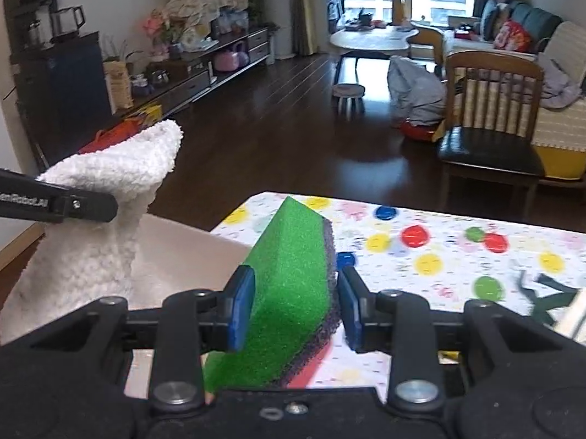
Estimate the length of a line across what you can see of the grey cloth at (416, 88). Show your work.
Real size ≈ 37.2 cm
Edges: (412, 123), (419, 63)
Apparent size = √((419 − 412)² + (123 − 63)²) = 60 px
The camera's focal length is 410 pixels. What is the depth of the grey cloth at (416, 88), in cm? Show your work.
Distance from the camera = focal length × real size / apparent size = 410 × 37.2 / 60 = 254.2 cm
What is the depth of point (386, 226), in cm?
60.7
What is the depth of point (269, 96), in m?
3.486
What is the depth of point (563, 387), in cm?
5.4
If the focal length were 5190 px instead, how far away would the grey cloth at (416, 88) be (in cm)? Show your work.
Distance from the camera = focal length × real size / apparent size = 5190 × 37.2 / 60 = 3217.8 cm
